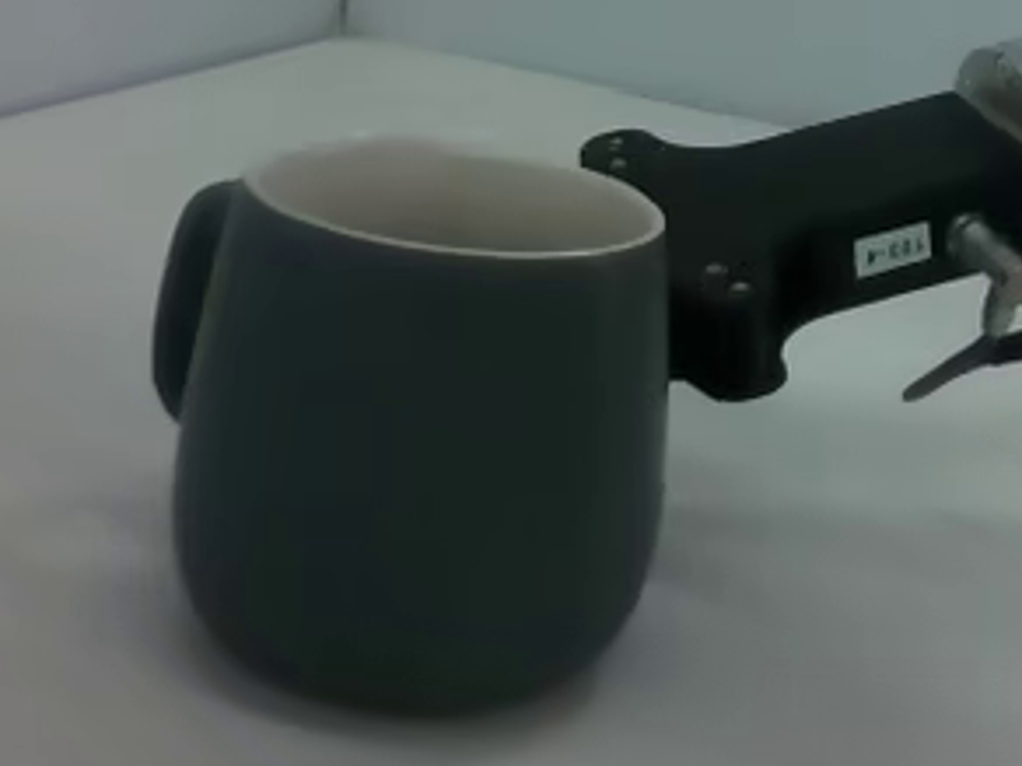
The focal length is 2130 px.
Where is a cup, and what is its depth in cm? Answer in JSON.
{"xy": [407, 334], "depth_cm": 37.6}
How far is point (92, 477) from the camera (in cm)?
46.8
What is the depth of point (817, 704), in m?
0.404
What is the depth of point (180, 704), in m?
0.378
